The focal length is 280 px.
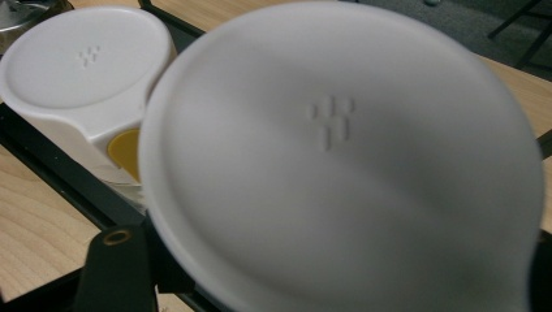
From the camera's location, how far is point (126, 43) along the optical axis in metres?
0.106

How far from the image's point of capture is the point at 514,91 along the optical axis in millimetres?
277

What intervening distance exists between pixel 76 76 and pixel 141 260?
0.237 ft

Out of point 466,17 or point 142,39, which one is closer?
point 142,39

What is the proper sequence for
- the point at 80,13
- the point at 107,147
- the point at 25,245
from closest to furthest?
the point at 107,147
the point at 80,13
the point at 25,245

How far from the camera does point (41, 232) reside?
213mm

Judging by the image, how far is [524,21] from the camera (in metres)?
1.294

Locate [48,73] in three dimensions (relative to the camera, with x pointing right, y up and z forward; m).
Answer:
(-0.079, 0.029, 0.098)

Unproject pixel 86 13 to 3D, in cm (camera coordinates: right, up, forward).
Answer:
(-7.6, 5.8, 11.4)

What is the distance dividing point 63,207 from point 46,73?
0.168 m

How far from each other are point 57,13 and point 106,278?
0.168 metres

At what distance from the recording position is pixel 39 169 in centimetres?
21.8

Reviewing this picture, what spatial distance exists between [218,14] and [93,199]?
0.249 meters

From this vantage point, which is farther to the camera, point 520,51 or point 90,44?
point 520,51

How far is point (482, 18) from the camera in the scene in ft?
4.288

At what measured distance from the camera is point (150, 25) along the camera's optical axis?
110 millimetres

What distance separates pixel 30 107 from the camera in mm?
89

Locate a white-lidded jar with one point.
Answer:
(339, 156)
